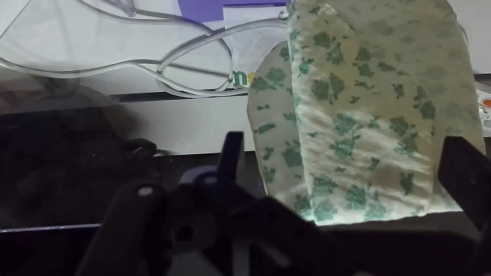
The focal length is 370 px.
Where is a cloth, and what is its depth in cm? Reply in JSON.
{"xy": [364, 89], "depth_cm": 24.2}
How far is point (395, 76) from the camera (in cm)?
25.6
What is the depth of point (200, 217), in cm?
11.2
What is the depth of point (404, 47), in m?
0.29
